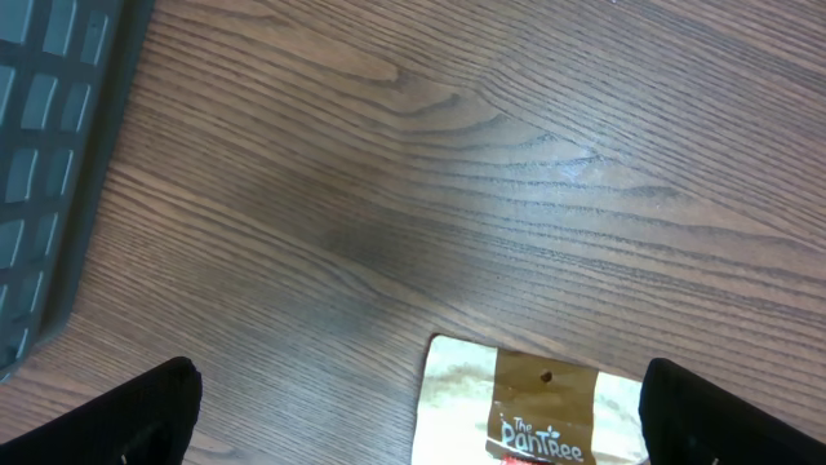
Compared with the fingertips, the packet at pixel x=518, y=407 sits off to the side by 7.0 cm to the right.
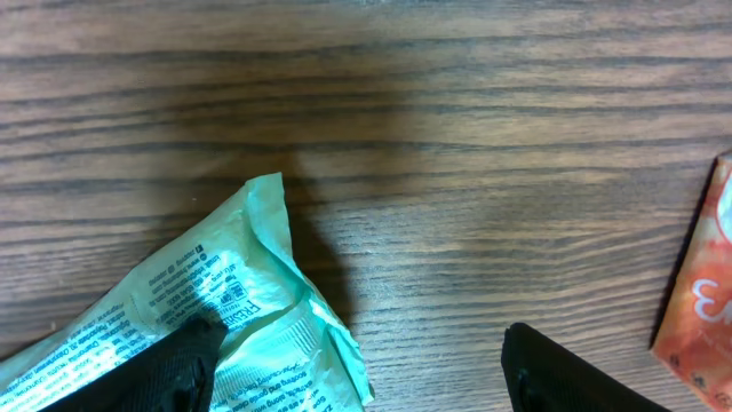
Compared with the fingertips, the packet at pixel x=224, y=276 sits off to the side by 3.3 cm to the left.
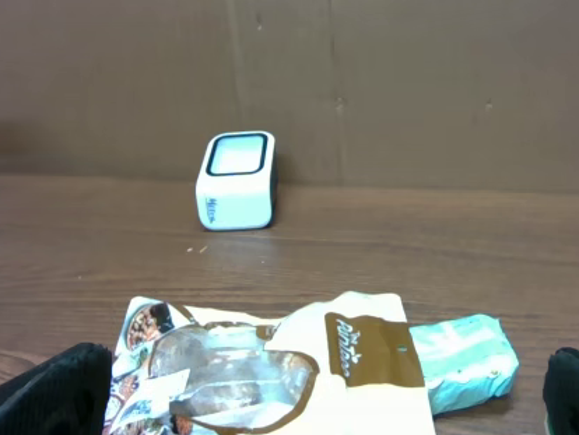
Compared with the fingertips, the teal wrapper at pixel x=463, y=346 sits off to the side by 9.2 cm to the right.
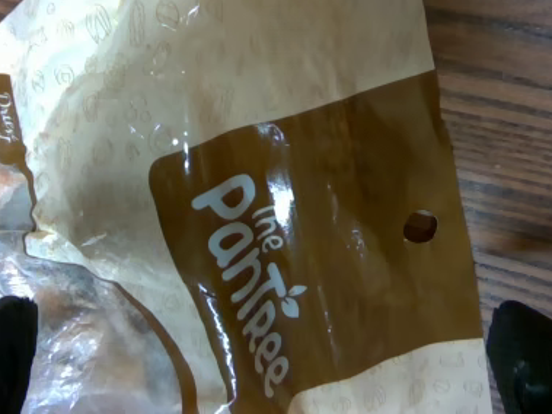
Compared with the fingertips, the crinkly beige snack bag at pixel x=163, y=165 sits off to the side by 1.9 cm to the left.
